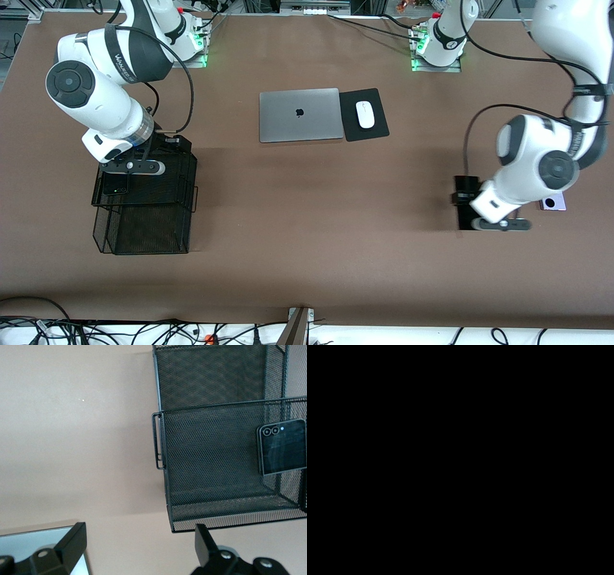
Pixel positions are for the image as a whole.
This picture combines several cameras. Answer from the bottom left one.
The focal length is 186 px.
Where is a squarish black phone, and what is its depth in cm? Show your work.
Position in the image: (282, 447)
Opposite edges: (280, 422), (284, 471)
Size in pixels = √((284 - 280)² + (471 - 422)²) = 49 px
Real size ≈ 8.1 cm
Distance = focal length × real size / size in pixels = 186 × 8.1 / 49 = 30.7 cm
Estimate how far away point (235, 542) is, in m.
0.49
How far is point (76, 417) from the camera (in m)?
0.41
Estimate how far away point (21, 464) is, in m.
0.43
